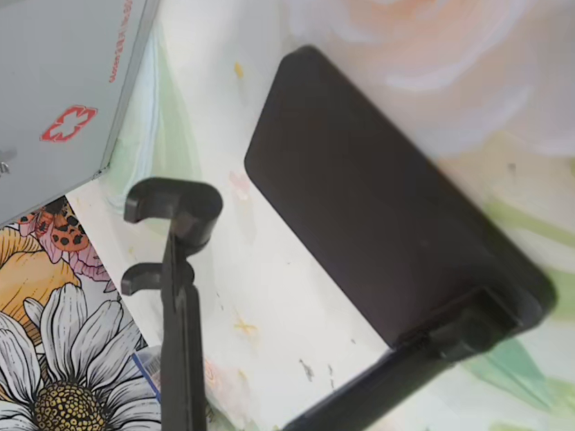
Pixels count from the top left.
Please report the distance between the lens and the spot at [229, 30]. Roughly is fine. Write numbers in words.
twenty centimetres
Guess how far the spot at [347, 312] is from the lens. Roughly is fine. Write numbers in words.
twenty-three centimetres
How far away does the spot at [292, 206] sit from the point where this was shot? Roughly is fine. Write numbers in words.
twenty-two centimetres
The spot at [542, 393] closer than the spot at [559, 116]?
nope
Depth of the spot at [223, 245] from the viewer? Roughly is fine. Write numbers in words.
thirty centimetres
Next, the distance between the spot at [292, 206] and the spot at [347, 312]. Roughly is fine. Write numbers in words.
six centimetres
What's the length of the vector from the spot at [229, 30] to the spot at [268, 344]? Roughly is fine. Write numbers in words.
twenty centimetres
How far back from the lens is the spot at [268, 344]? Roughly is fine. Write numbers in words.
thirty-two centimetres
